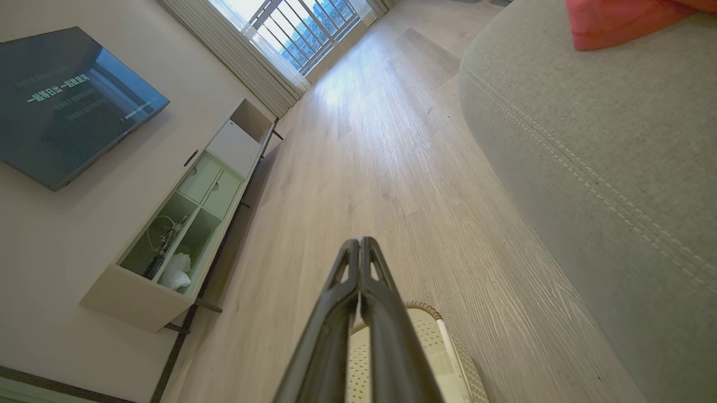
Comparing the surface at <87, 66> and the low cabinet at <190, 218>, the smaller distance from the camera belongs to the low cabinet at <190, 218>.
Going straight from the low cabinet at <190, 218> to the surface at <87, 66> covers 130 centimetres.
The photo places the TV at <68, 100> at a depth of 150 centimetres.
Seen from the camera, the surface at <98, 29> lies further off than the surface at <603, 151> by about 189 centimetres.
The camera sees the surface at <287, 97> at a depth of 364 centimetres.
From the viewpoint of this photo, the surface at <384, 63> is 198 centimetres away.
